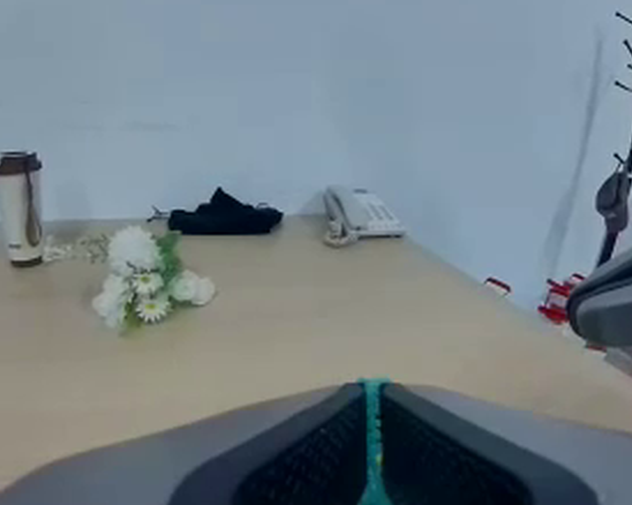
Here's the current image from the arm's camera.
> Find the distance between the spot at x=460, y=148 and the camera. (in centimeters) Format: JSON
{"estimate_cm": 105.5}
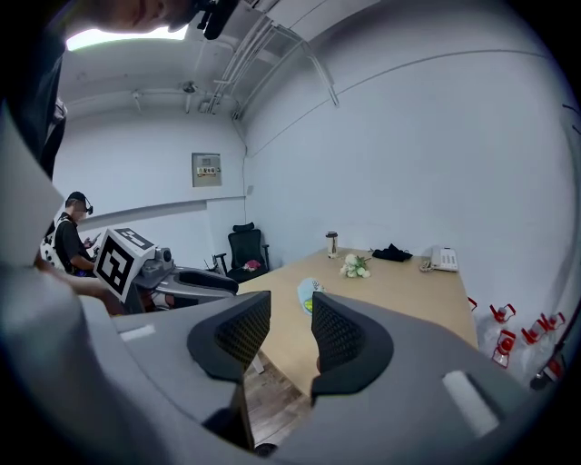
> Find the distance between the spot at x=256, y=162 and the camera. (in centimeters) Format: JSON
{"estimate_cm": 222.1}
